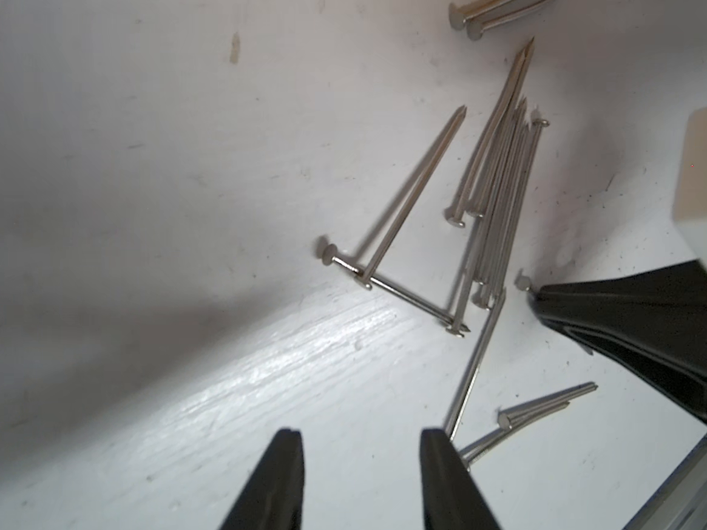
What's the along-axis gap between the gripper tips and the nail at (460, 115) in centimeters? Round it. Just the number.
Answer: 9
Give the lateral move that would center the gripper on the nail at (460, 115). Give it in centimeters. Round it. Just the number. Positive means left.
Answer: -4
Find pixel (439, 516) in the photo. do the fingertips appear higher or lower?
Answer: higher
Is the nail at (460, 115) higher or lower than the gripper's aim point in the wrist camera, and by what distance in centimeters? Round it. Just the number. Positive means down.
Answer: -5
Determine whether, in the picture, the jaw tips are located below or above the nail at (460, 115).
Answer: below
